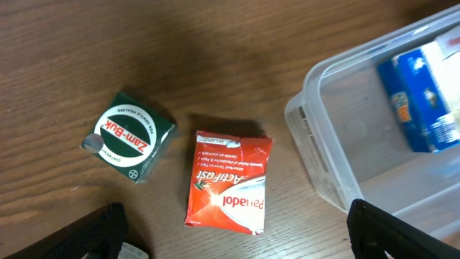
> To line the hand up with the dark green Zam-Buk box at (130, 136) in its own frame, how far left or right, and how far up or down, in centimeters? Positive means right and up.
(-9.0, -2.4)
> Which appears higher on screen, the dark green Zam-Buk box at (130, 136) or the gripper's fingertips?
the dark green Zam-Buk box at (130, 136)
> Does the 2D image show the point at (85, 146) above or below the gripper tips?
above
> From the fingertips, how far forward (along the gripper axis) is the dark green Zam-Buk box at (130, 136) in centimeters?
11.4
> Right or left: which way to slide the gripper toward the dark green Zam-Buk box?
left
